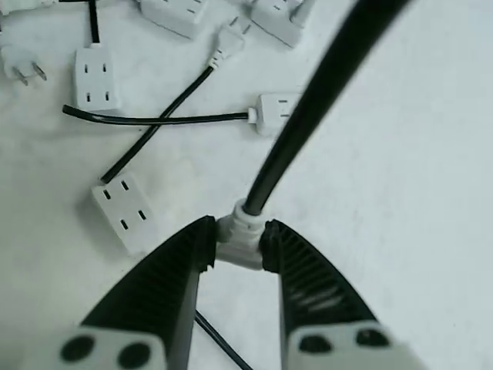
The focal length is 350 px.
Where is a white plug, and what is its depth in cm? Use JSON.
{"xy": [240, 245], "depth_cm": 12.6}
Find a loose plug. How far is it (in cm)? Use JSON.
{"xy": [19, 66], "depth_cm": 24.1}
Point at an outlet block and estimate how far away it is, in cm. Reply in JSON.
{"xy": [124, 210], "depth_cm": 23.4}
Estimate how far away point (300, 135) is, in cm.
8.1
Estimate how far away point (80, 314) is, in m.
0.213
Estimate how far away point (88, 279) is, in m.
0.220
